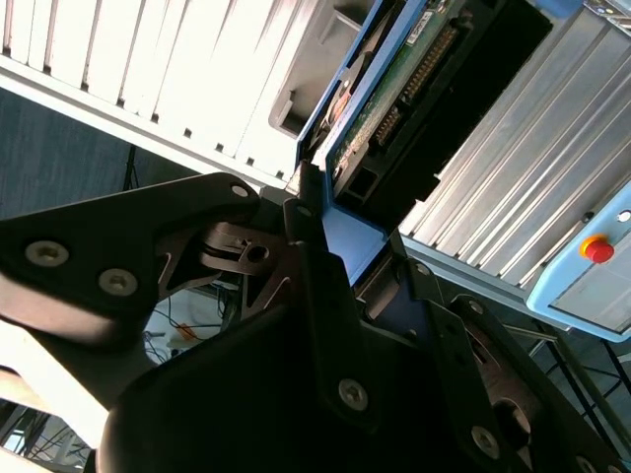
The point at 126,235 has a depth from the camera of 79 mm.
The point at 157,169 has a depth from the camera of 1318 mm.
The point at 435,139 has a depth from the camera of 118 mm.
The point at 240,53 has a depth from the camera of 413 mm.
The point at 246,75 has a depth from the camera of 425 mm.
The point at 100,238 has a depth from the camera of 76 mm.
